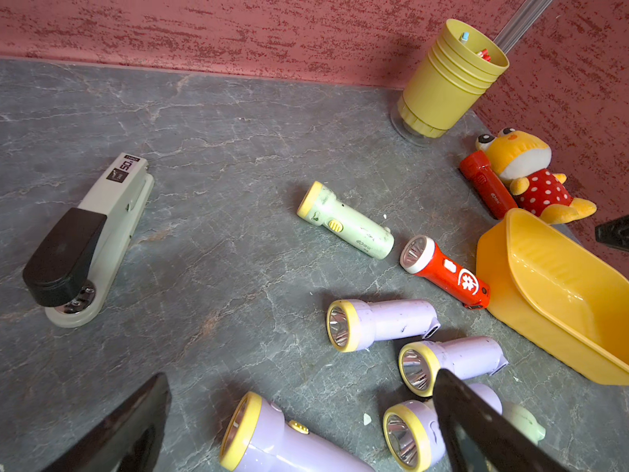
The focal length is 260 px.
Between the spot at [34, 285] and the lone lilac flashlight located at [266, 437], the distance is 7.0 inches.
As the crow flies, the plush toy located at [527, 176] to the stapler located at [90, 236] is 25.8 inches.
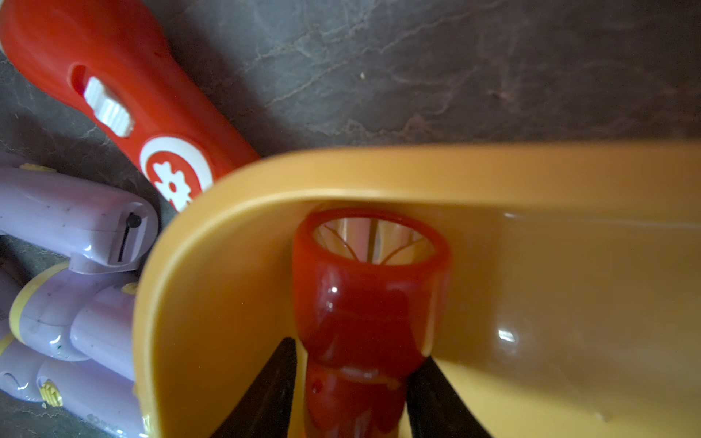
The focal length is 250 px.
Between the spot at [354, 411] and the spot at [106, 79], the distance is 4.8 inches.
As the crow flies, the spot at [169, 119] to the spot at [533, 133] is 4.6 inches.
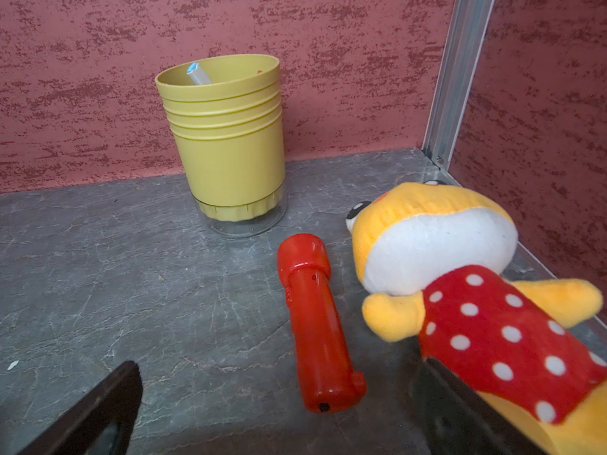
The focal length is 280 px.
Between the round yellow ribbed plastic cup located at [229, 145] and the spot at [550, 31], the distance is 13.3 inches.
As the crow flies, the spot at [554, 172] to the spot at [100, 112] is 22.6 inches.
